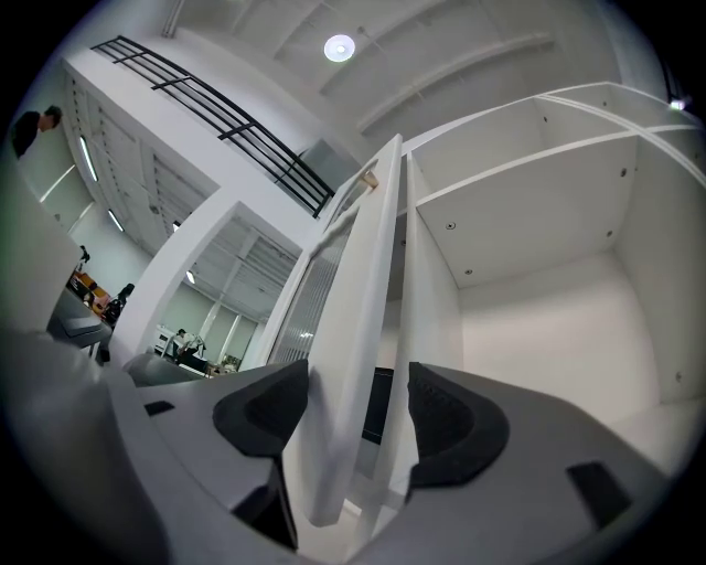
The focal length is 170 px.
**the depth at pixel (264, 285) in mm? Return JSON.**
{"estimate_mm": 3313}

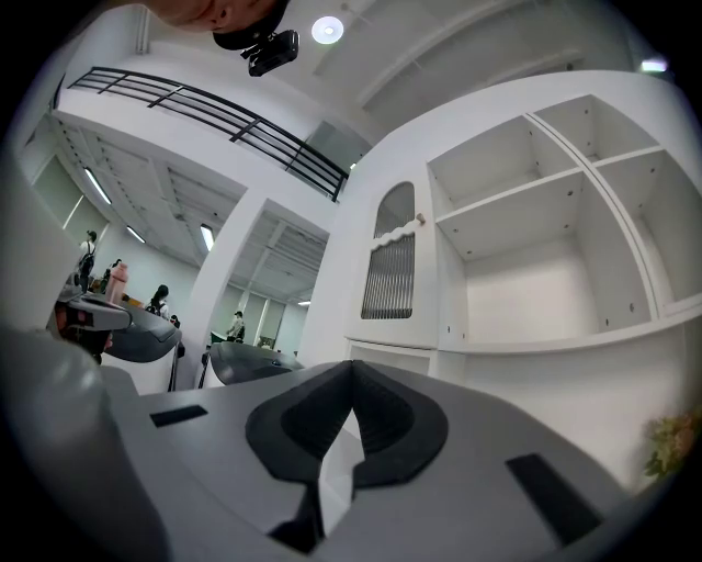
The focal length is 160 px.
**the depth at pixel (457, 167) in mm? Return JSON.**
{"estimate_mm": 502}

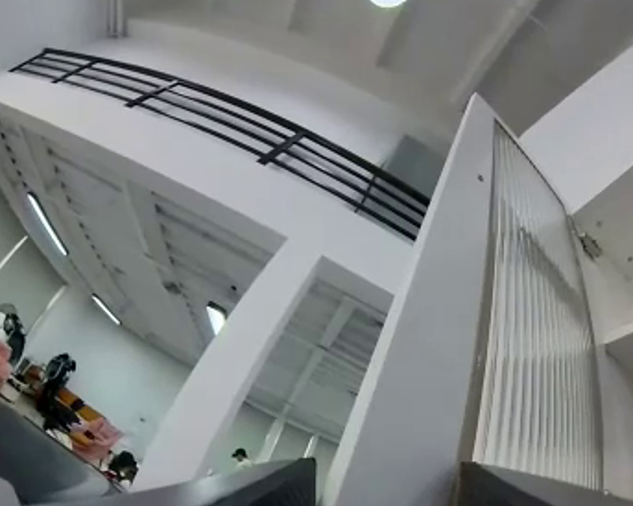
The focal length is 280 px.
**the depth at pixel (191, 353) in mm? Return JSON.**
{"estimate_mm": 5501}

